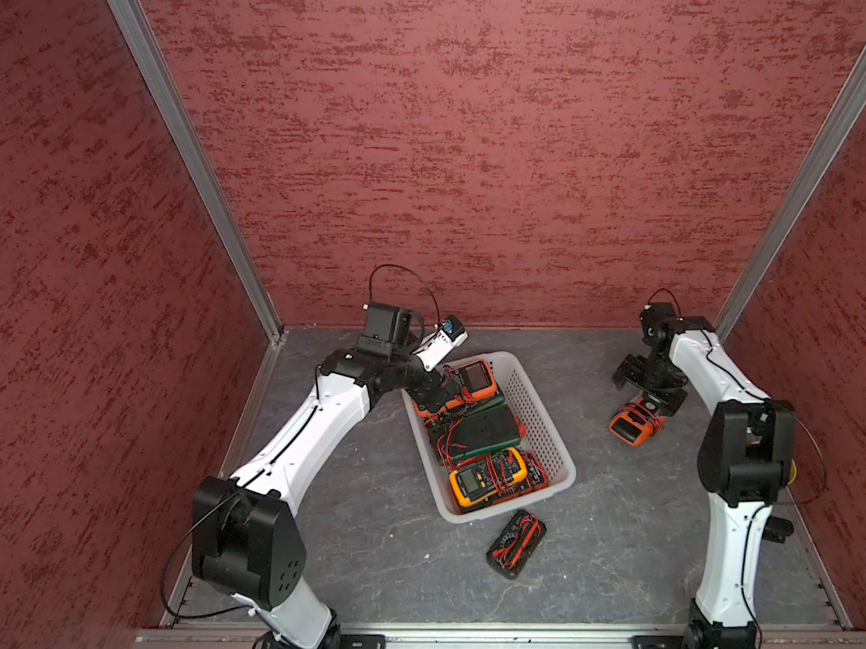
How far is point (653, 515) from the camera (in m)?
0.92
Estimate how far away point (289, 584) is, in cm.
48.4
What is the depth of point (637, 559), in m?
0.86
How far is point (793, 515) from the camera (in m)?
0.97
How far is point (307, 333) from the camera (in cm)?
123.2
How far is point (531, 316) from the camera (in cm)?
124.5
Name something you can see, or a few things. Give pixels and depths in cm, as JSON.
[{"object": "black multimeter with red leads", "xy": [521, 532], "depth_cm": 85.8}, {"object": "yellow black multimeter", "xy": [476, 479], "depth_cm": 87.9}, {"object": "large red black multimeter", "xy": [520, 472], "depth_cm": 87.7}]
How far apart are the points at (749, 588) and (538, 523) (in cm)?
35.0
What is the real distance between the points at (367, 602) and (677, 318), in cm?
71.9
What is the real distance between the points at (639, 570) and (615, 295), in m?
0.66
